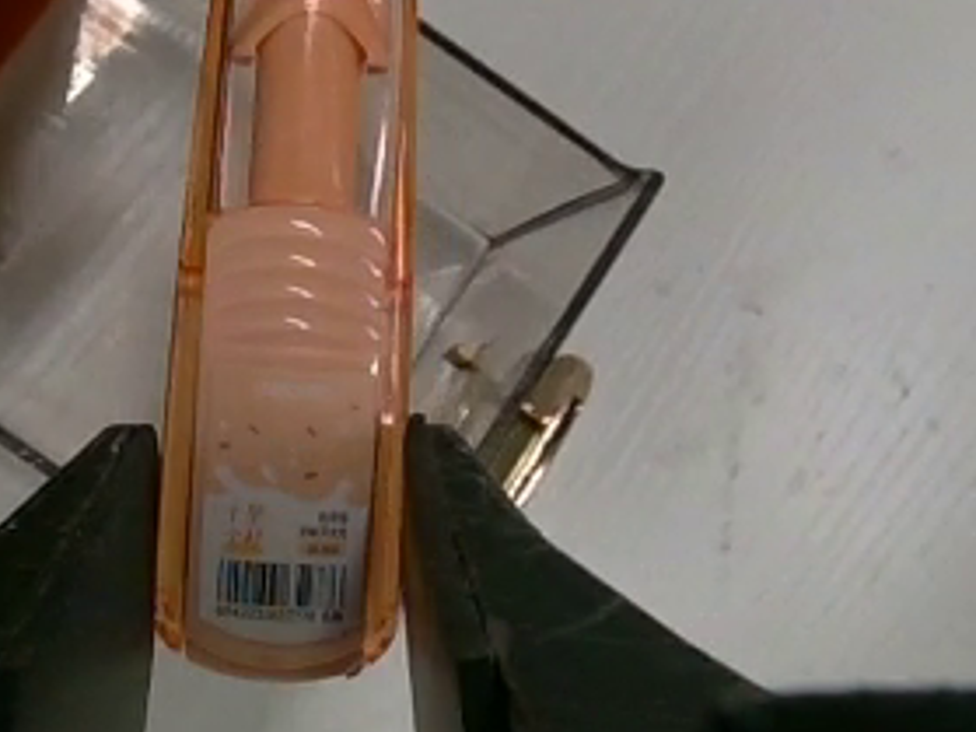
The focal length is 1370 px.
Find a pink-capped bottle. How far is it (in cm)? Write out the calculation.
Pixel: (292, 334)
Edge pixels: (181, 263), (412, 272)
Apparent span = √((412 − 181)² + (272 − 263)²) = 231 px
Physical span ≈ 2.4 cm
Distance from the camera = focal length × physical span / apparent span = 1370 × 2.4 / 231 = 14.2 cm
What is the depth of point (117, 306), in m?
0.239
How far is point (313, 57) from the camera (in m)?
0.139
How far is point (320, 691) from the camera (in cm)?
7.7
